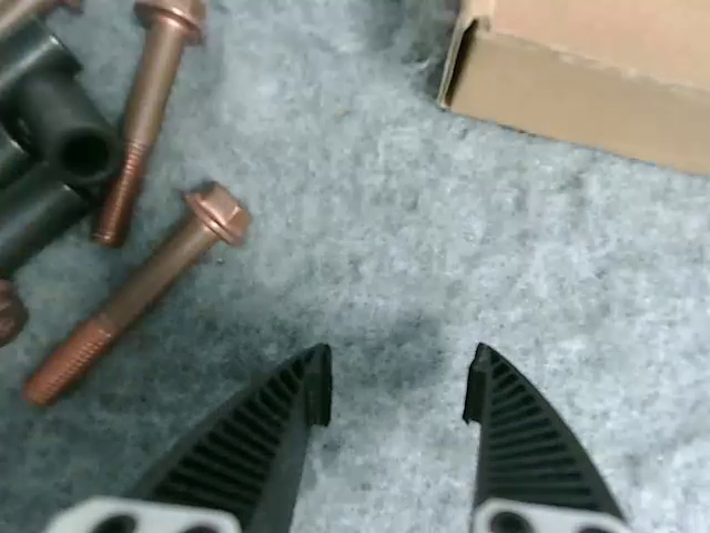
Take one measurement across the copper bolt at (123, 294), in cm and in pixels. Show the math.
True size ≈ 6.2 cm
Edges: (45, 361), (235, 201)
Size in pixels = √((235 - 45)² + (361 - 201)²) = 248 px
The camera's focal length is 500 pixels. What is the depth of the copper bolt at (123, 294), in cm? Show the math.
Distance from the camera = focal length · true size / size in pixels = 500 · 6.2 / 248 = 12.5 cm
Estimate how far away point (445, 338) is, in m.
0.133
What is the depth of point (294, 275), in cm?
13.6
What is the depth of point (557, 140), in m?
0.144
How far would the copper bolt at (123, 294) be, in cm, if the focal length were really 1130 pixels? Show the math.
Distance from the camera = focal length · true size / size in pixels = 1130 · 6.2 / 248 = 28.2 cm
